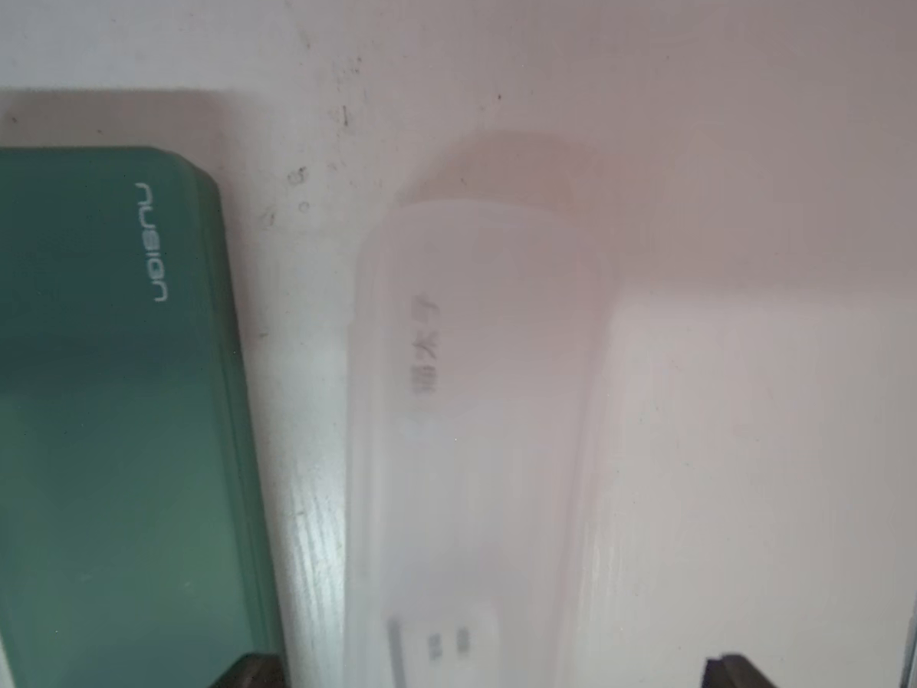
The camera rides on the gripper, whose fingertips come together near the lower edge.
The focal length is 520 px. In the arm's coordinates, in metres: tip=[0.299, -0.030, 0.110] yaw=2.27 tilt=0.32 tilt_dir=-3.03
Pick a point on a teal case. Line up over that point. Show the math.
Teal case: at (60, 254)
Going straight down, the gripper lands at: (460, 490)
Offset right in the image ≈ -0.101 m
Offset up in the image ≈ 0.074 m
Image right, in the arm's axes = (cos(yaw), sin(yaw)) = (cos(2.27), sin(2.27)) = (-0.644, 0.765)
Image up, in the arm's axes = (-sin(yaw), cos(yaw)) = (-0.765, -0.644)
Move = offset right × image right + offset up × image up = -0.101 × (-0.644, 0.765) + 0.074 × (-0.765, -0.644) = (0.008, -0.125) m
New position = tip + move = (0.299, -0.030) + (0.008, -0.125) = (0.307, -0.155) m
Length of the move = √(0.008² + (-0.125)²) = 0.125 m
Lined up to begin with (within 0.02 m)? 0.125 ≥ 0.02, so no
